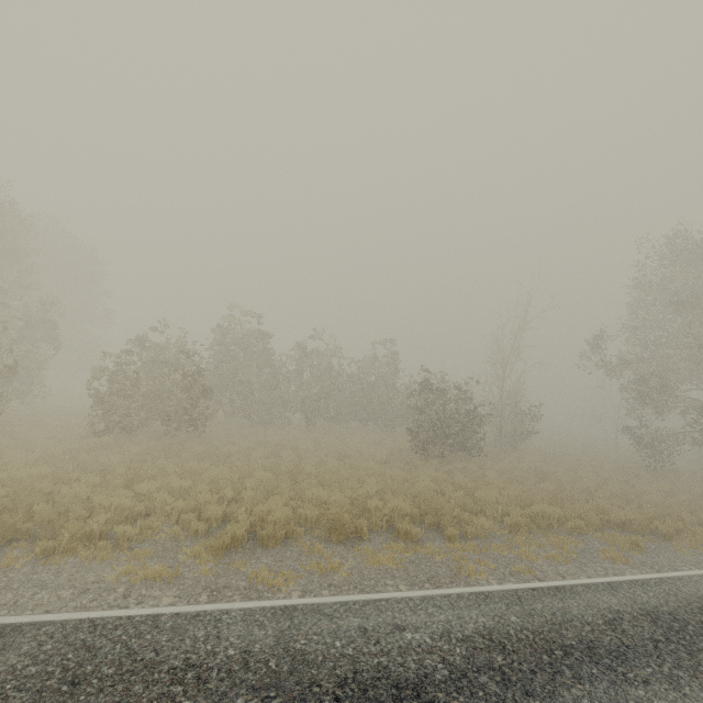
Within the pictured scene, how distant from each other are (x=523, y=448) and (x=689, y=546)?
52.9ft

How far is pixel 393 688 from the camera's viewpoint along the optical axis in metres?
4.02

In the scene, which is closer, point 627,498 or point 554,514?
point 554,514

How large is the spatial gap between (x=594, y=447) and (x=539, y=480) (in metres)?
20.4

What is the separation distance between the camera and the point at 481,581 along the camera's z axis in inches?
275

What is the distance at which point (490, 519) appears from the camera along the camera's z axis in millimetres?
10750

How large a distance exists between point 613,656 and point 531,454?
2012 cm

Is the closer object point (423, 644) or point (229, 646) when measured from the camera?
point (229, 646)

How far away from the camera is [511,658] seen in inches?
185

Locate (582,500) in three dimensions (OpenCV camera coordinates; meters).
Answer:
(8.93, 5.75, 13.58)

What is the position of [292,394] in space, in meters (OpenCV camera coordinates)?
(-3.97, 2.93, 23.75)

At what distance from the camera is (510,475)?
16.8 metres

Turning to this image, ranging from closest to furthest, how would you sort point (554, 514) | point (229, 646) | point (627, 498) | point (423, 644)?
point (229, 646), point (423, 644), point (554, 514), point (627, 498)

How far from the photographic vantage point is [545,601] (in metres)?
6.24

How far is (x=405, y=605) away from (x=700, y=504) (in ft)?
53.8

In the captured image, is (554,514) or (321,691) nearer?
(321,691)

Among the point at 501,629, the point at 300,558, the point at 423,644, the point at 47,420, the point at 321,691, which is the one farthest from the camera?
the point at 47,420

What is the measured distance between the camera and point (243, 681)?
12.8ft

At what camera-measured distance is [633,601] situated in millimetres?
6527

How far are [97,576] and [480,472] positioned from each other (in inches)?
599

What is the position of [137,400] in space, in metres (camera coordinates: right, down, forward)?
(-10.92, 2.50, 17.97)
